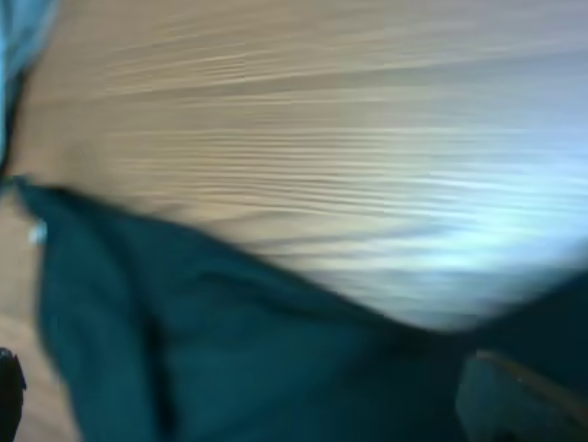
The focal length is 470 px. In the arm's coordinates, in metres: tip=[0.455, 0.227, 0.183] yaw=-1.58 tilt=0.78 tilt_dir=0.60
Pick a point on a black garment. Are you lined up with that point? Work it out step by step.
Black garment: pixel (226, 368)
Where the gripper would land if it went straight down: (411, 323)
Gap right in the picture ≈ -0.115 m
Gap up in the picture ≈ -0.033 m
Picture right, in the arm's axes = (cos(yaw), sin(yaw)) = (cos(-1.58), sin(-1.58)) = (-0.009, -1.000)
Picture up, in the arm's axes = (-sin(yaw), cos(yaw)) = (1.000, -0.009)
Move = gap right × picture right + gap up × picture up = -0.115 × (-0.009, -1.000) + (-0.033) × (1.000, -0.009) = (-0.032, 0.115) m
Target = tip + move = (0.455, 0.227) + (-0.032, 0.115) = (0.423, 0.342) m
Length of the move = √((-0.032)² + 0.115²) = 0.119 m
Lined up (within 0.02 m)? 0.119 ≥ 0.02, so no
